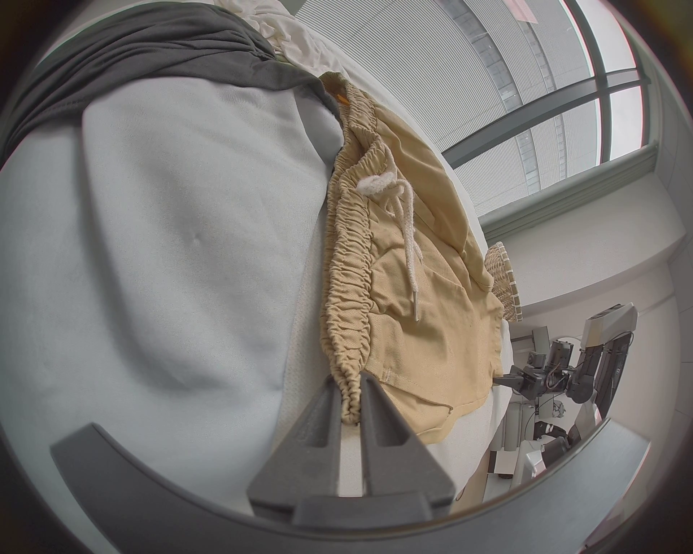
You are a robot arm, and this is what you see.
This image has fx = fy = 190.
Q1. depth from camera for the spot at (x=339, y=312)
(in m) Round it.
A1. 0.09

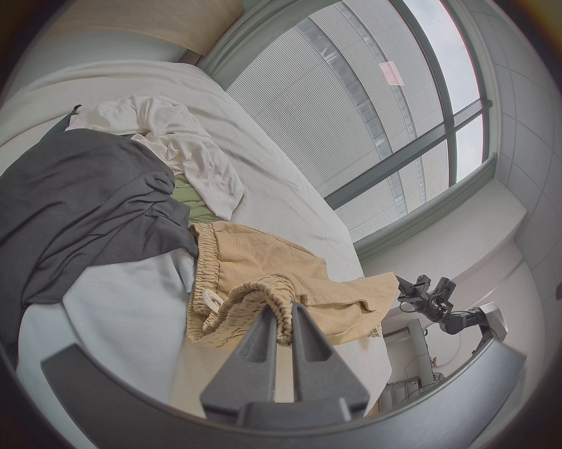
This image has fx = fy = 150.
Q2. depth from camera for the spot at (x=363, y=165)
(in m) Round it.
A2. 1.29

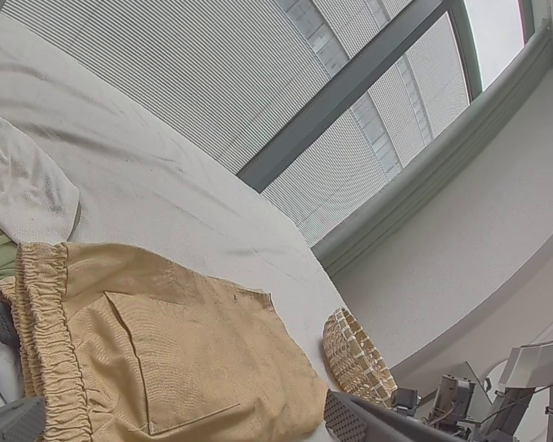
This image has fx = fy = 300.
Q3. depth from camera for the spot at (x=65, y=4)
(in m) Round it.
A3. 0.74

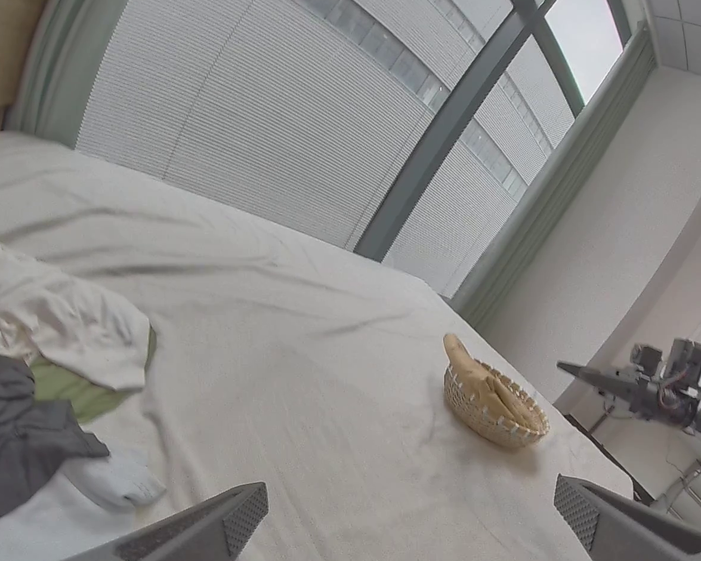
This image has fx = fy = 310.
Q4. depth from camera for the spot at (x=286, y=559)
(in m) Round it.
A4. 0.22

